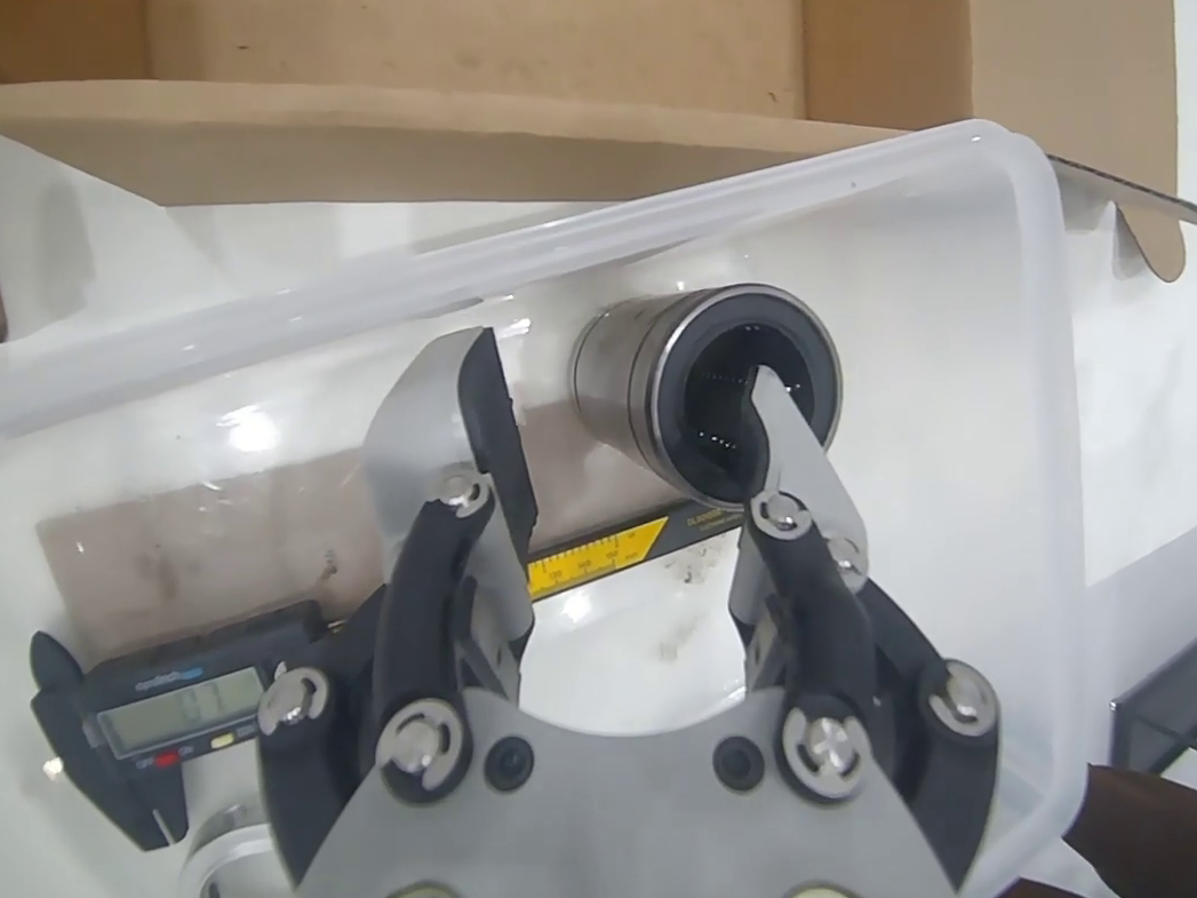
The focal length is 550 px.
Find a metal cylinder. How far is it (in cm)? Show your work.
Location: (662, 371)
Edge pixels: (693, 292), (724, 507)
Apparent size = √((724 − 693)² + (507 − 292)²) = 217 px
Actual size ≈ 4.8 cm
Depth = focal length × actual size ÷ apparent size = 550 × 4.8 ÷ 217 = 12.2 cm
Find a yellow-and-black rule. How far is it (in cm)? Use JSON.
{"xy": [667, 530], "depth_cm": 19.2}
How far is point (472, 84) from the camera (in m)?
0.160
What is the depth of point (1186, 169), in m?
0.298
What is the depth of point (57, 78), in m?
0.094
